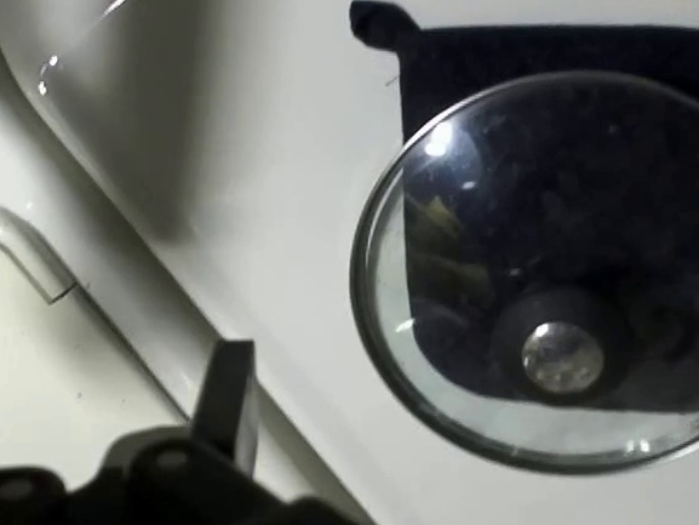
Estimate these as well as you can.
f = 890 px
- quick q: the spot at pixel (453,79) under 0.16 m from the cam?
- no
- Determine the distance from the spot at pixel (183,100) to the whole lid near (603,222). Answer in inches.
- That's roughly 7.3 in.
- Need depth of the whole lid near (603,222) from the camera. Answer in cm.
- It's roughly 36.5 cm from the lens.
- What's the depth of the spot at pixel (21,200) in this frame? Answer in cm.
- Looks like 40.9 cm.
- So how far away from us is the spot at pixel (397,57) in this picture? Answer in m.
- I'd say 0.361 m.
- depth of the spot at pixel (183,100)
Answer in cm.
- I'd say 38.3 cm.
